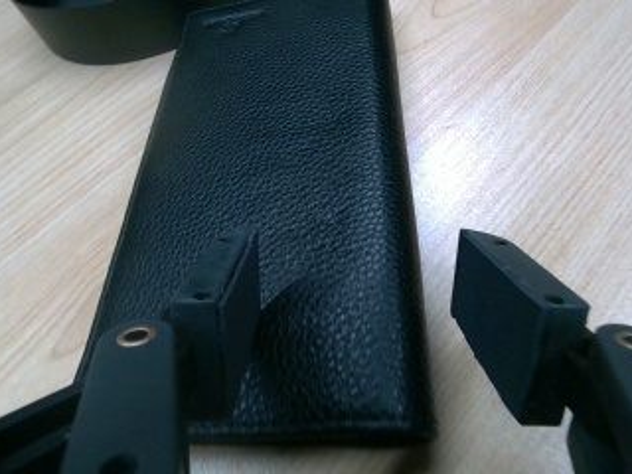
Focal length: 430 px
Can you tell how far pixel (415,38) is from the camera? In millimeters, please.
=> It's 189 millimeters away.
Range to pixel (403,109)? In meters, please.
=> The camera is 0.167 meters from pixel (403,109).
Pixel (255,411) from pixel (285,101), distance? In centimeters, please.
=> They're about 10.7 centimeters apart.
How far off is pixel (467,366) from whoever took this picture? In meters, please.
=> The depth is 0.112 meters.
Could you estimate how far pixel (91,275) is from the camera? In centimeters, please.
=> The depth is 15.2 centimeters.
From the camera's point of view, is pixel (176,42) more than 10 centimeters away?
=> Yes.
